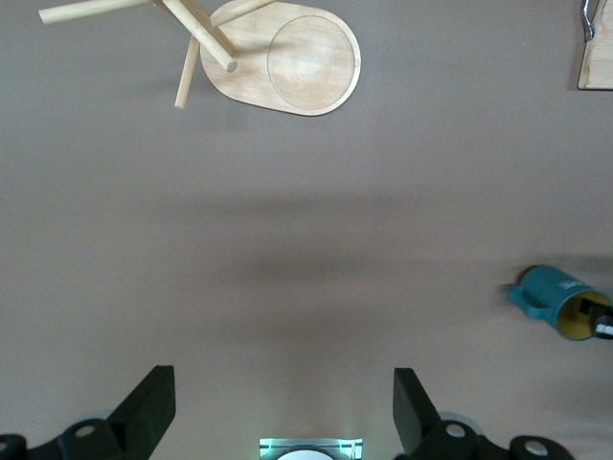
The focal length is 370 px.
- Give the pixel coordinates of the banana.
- not in frame
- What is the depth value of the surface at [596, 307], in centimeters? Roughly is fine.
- 49cm
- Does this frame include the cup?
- yep
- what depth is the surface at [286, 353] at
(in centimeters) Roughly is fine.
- 64cm
